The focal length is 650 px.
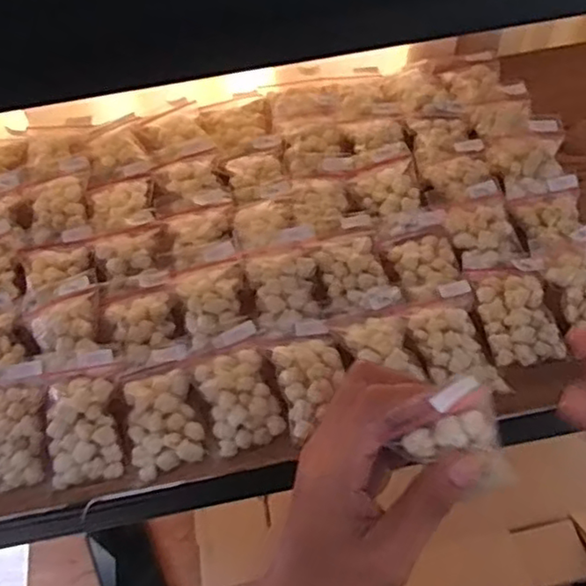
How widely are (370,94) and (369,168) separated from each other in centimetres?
7.3

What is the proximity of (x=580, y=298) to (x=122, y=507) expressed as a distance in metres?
0.281

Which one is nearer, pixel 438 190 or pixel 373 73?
pixel 438 190

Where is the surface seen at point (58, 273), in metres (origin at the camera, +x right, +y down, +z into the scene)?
(-0.144, -0.012, 0.397)

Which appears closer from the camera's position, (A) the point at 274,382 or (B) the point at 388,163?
(A) the point at 274,382

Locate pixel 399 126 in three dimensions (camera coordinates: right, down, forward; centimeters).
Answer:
(7.5, -11.8, 45.8)

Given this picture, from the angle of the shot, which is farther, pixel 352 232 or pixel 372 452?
pixel 352 232

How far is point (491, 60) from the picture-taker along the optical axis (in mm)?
499

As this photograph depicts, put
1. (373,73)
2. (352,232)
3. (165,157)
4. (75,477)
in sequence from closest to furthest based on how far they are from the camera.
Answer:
(75,477) → (352,232) → (165,157) → (373,73)

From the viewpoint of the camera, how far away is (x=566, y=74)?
0.494m

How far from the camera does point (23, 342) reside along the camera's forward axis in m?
0.377

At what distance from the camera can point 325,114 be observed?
465 mm

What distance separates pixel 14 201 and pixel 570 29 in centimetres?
48.0

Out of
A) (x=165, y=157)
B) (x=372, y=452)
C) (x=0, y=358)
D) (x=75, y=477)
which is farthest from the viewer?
(x=165, y=157)

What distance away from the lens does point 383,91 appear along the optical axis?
1.564 ft

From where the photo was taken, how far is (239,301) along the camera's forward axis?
39.8 cm

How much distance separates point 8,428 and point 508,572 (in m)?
0.599

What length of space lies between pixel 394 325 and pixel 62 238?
21.9 centimetres

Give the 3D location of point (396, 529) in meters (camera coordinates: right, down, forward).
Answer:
(0.043, 0.099, 0.268)

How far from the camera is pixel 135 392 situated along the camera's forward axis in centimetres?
35.0

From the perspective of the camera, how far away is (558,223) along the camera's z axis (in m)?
0.398

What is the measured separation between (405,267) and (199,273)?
125 mm

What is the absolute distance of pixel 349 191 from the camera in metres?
0.429
